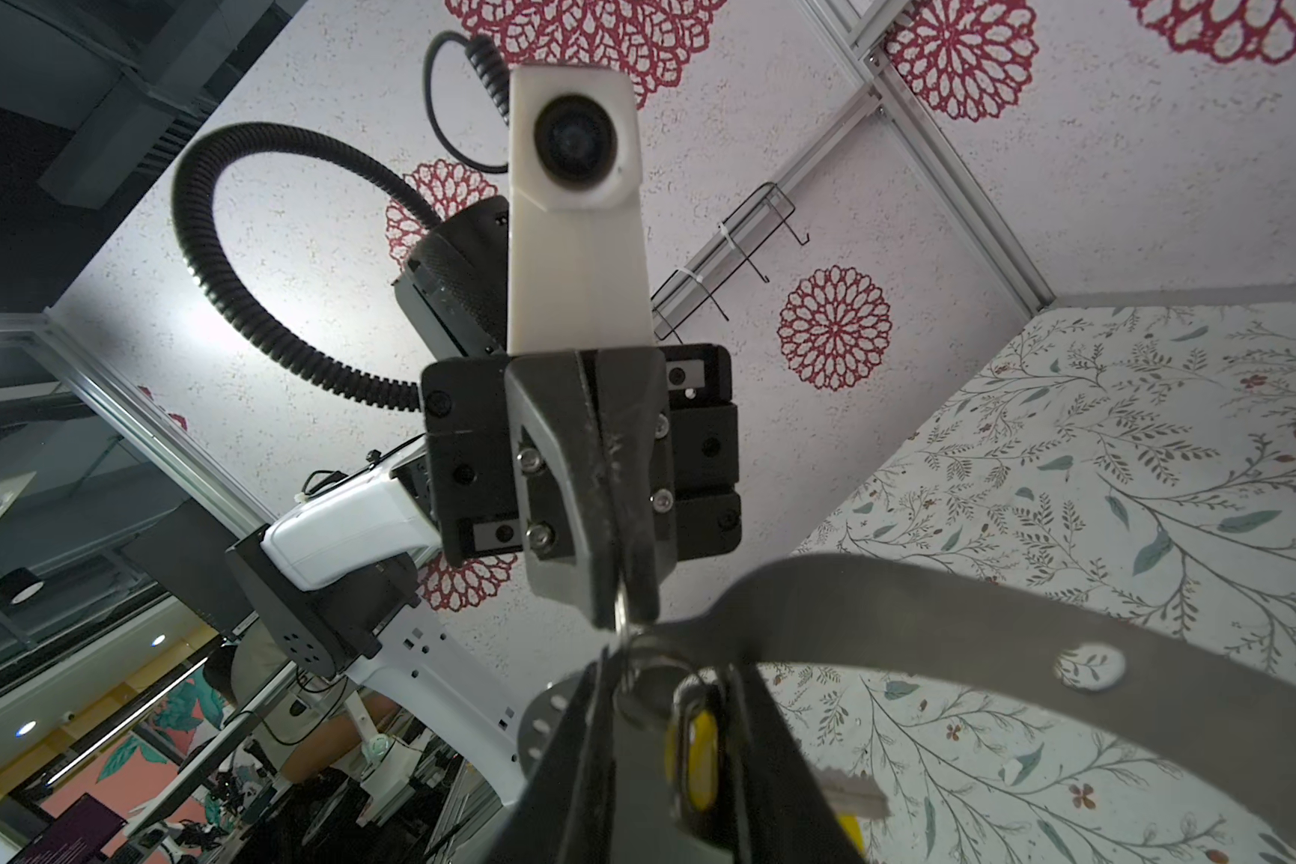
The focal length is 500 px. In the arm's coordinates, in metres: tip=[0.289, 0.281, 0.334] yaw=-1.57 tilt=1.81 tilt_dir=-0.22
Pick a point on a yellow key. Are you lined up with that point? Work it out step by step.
Yellow key: pixel (694, 749)
Spot straight below the gripper: (667, 689)
Offset right in the picture ~ 0.001 m
Offset up in the picture ~ -0.011 m
Picture right, in the arm's axes = (cos(yaw), sin(yaw)) = (cos(-1.57), sin(-1.57)) = (0.001, -1.000)
Picture up, in the arm's axes = (-sin(yaw), cos(yaw)) = (1.000, 0.001)
Move = offset right * picture right + offset up * picture up = 0.001 * (0.001, -1.000) + (-0.011) * (1.000, 0.001) = (-0.011, -0.001) m
New position = tip + move = (0.289, 0.281) + (-0.011, -0.001) = (0.278, 0.280) m
Distance to move = sqrt((-0.011)**2 + (-0.001)**2) = 0.011 m
Lined up (within 0.02 m)? 0.011 < 0.02, so yes
